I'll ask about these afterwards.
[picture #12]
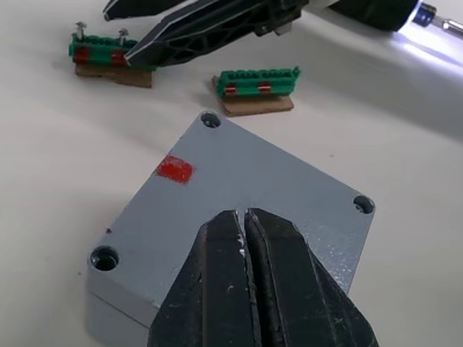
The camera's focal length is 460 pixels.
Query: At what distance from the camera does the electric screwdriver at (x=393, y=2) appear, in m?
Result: Around 0.311 m
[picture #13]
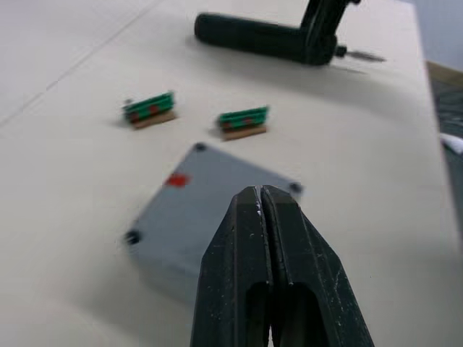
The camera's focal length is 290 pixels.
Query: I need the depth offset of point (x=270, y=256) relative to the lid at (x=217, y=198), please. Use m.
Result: Around -0.082 m
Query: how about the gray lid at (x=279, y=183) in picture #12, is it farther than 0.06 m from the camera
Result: Yep
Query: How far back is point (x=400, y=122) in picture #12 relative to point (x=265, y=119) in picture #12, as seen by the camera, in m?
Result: Around 0.039 m
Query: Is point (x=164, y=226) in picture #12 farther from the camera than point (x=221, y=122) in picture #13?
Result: Nope
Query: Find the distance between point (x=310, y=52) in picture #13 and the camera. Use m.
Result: Around 0.305 m
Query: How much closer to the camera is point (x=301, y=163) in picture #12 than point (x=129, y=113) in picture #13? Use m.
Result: 0.071 m
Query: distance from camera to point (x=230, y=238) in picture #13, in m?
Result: Around 0.065 m
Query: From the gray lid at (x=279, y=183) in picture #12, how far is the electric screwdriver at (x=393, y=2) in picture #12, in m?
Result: Around 0.216 m
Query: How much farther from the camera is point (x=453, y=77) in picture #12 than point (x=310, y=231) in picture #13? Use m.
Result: 0.264 m
